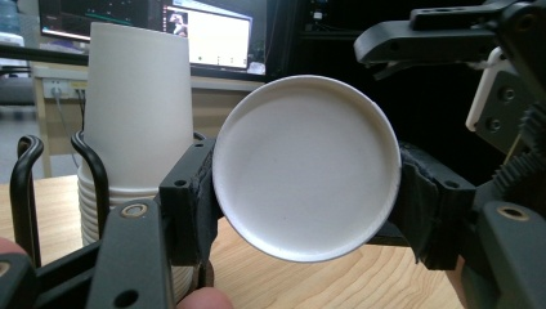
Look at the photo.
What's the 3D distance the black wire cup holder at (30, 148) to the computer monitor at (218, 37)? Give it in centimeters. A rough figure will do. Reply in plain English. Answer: Straight-line distance, the black wire cup holder at (30, 148) to the computer monitor at (218, 37): 206 cm.
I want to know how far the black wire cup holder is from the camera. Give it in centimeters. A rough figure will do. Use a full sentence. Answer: The scene depth at the black wire cup holder is 15 cm.
